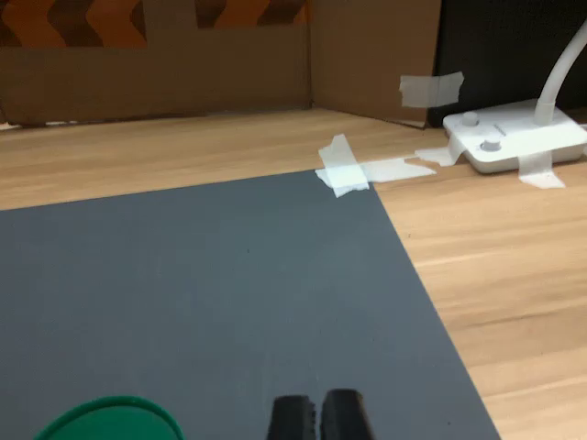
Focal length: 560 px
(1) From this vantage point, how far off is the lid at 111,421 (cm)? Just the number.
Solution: 29.3
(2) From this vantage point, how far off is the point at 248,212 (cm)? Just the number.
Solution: 44.0
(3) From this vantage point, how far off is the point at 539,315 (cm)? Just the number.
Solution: 34.3
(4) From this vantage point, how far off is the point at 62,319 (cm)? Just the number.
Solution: 35.7
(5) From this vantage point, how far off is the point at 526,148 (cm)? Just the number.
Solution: 46.6
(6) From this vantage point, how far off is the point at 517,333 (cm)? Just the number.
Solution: 33.3
